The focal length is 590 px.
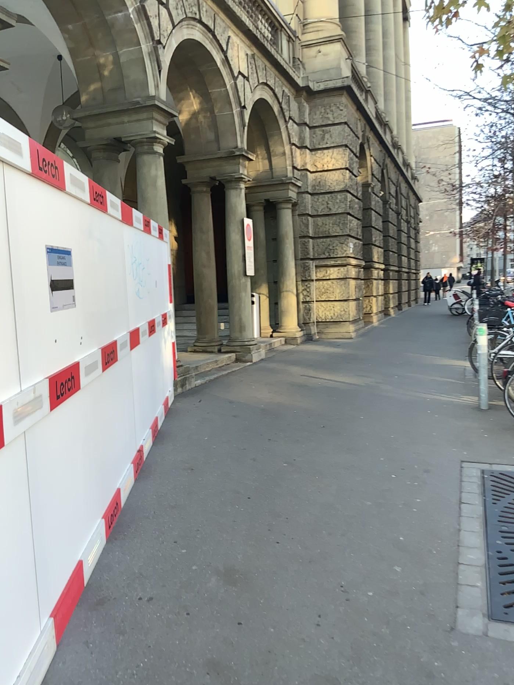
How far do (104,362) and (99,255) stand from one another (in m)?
0.66

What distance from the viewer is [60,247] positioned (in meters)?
2.76

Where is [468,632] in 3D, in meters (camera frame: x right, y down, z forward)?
(0.90, 1.24, 2.53)

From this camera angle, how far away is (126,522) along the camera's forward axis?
371 cm

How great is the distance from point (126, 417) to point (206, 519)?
3.61ft

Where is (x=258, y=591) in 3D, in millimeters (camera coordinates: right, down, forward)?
(9, 1214, 2889)

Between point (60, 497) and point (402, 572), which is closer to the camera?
point (60, 497)

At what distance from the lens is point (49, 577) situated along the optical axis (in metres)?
2.49

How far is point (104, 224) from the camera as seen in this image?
3.79 meters

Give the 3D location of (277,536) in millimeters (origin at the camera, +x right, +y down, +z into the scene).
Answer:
(125, 1141, 3482)

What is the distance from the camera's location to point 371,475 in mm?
4422

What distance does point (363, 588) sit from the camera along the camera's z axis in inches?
114

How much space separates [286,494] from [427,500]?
95 cm

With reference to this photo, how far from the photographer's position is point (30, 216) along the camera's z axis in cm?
235

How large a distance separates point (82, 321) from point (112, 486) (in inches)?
50.1

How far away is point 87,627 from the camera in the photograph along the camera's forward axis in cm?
263

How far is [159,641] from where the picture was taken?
2.52 metres

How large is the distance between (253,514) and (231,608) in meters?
1.07

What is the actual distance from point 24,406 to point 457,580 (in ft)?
7.31
